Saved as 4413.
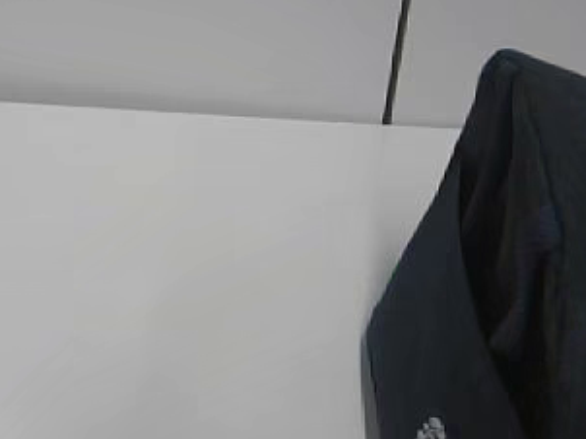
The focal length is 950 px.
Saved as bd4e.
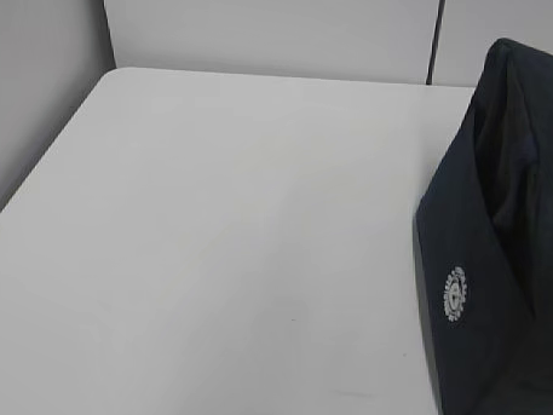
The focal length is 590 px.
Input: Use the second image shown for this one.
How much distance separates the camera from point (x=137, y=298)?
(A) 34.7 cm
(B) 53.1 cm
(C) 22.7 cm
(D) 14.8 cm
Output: (A)
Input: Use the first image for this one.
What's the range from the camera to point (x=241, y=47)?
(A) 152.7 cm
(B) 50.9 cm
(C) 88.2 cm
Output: (B)
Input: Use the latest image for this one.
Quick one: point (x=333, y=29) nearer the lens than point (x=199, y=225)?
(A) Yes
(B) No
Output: (B)
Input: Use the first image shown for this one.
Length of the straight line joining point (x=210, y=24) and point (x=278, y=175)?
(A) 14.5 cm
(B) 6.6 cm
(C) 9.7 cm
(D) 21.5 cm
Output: (C)
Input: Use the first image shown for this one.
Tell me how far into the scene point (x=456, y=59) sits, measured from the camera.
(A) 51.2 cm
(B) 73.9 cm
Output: (A)
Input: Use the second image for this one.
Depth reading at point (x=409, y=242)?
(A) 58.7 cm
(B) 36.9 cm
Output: (B)
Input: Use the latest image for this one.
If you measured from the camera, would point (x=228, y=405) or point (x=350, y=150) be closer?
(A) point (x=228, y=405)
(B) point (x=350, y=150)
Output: (A)
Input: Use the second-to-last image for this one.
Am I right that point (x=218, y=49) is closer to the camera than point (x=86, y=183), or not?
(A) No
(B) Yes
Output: (A)
